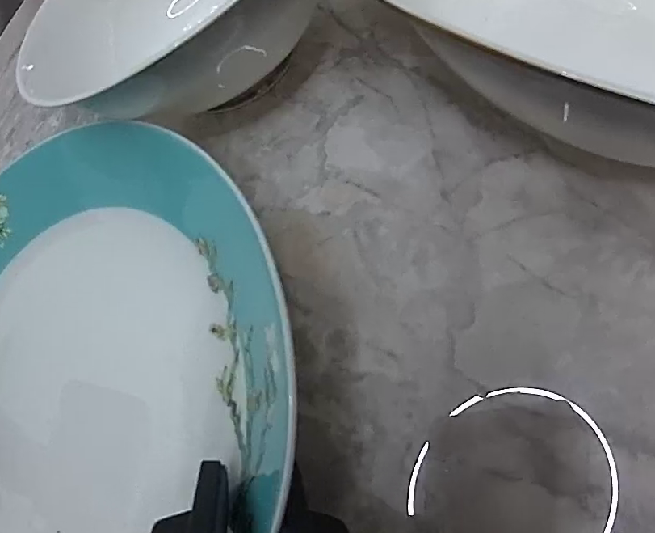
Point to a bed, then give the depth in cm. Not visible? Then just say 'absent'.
absent

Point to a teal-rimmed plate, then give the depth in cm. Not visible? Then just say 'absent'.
(98, 356), 15.0 cm

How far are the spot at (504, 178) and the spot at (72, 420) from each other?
15.5 cm

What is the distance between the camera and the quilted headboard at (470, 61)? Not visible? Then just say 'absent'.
absent

